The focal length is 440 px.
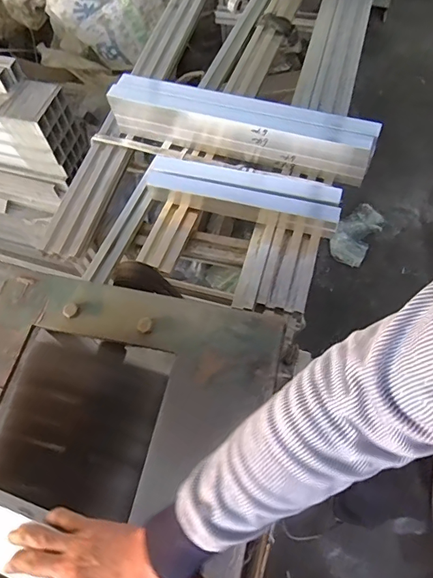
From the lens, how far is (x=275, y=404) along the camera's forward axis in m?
0.400

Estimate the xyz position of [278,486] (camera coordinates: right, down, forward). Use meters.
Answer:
(0.053, 0.171, 0.381)

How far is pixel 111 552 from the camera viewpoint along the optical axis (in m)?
0.428

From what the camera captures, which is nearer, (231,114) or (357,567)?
(231,114)

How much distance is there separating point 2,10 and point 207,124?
1.354 metres

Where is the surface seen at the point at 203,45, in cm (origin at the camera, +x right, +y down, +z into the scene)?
(-5.7, -104.3, 188.7)

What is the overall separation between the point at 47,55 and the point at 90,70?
17.0cm

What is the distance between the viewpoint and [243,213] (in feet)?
3.188

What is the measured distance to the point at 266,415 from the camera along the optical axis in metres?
0.400

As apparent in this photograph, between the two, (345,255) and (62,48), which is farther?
(62,48)

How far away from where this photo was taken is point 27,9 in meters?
1.766

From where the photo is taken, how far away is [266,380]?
2.126 feet

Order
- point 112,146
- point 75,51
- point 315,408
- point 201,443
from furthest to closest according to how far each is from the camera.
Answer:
point 75,51 > point 112,146 > point 201,443 > point 315,408

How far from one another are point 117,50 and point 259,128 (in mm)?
1016

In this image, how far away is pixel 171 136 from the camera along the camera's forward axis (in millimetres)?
1081

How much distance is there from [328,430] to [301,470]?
1.73 inches

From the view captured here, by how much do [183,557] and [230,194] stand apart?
70.9 cm

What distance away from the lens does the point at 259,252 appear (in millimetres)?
965

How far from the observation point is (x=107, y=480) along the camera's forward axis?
594mm

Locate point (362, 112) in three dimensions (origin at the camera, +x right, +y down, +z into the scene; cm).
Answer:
(61.7, -74.7, 186.1)

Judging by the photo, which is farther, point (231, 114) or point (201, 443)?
point (231, 114)

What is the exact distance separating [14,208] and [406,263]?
1.380m

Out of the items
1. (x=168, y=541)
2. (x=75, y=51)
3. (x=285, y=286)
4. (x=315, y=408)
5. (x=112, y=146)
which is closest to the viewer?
(x=315, y=408)
